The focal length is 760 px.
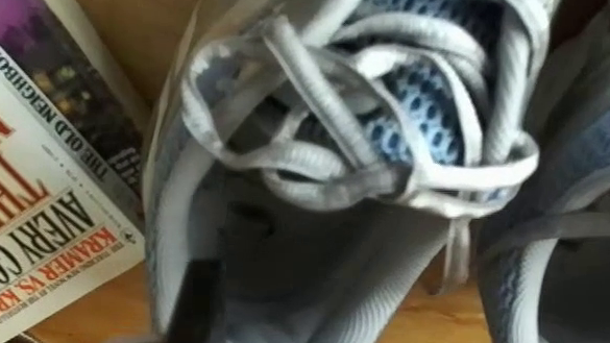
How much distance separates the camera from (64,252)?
0.920 feet

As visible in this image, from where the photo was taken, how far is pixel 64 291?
29.0 cm

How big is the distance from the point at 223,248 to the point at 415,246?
2.19 inches

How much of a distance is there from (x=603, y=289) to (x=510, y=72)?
0.099 meters

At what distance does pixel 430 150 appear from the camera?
160mm

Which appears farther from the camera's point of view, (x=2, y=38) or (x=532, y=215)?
(x=2, y=38)

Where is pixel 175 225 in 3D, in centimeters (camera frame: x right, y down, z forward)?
(-3.3, 1.4, 19.2)

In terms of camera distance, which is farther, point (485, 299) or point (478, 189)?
point (485, 299)

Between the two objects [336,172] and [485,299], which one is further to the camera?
[485,299]

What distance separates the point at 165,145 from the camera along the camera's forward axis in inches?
7.30

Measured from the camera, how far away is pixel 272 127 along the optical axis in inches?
6.50

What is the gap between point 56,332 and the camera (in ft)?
1.182

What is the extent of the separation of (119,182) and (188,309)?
15.5cm

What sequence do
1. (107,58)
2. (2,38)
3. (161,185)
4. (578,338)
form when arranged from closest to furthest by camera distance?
(161,185)
(578,338)
(2,38)
(107,58)

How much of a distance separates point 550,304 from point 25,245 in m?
0.185

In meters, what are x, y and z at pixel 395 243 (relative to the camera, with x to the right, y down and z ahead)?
(0.022, 0.018, 0.188)

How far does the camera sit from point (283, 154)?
0.158m

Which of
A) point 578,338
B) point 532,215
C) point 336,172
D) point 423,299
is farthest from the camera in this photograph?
point 423,299

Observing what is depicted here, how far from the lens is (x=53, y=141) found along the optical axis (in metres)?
0.259

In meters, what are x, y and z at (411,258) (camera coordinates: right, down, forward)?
(0.026, 0.022, 0.189)

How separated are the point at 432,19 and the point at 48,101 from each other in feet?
0.498

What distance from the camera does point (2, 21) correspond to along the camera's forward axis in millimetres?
253

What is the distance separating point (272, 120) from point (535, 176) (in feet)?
0.273
